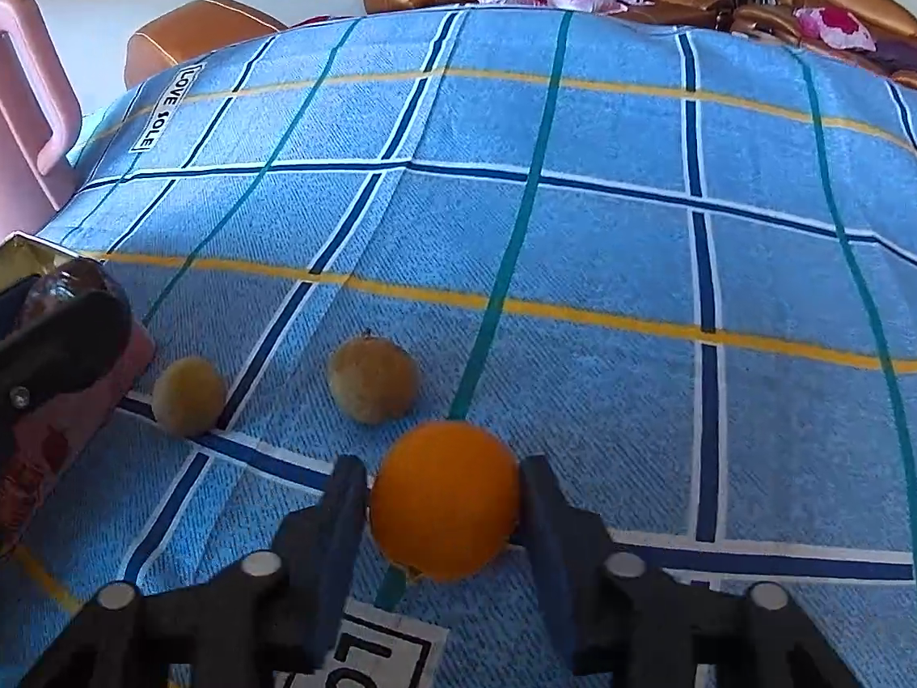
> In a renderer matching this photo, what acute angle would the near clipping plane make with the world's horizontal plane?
About 41°.
